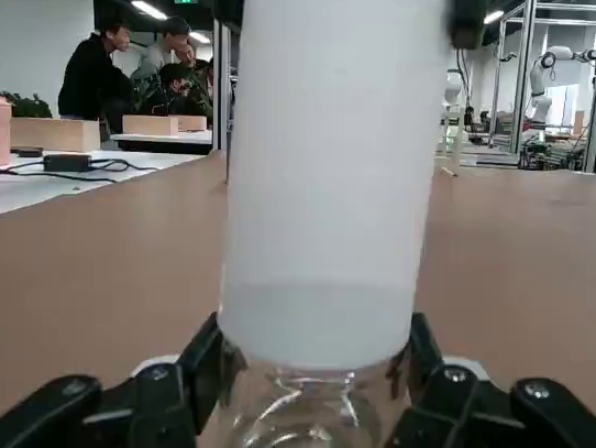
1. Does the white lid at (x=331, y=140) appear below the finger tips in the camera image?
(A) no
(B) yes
A
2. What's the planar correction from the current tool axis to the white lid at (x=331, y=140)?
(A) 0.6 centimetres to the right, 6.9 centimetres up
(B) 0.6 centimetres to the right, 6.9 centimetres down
A
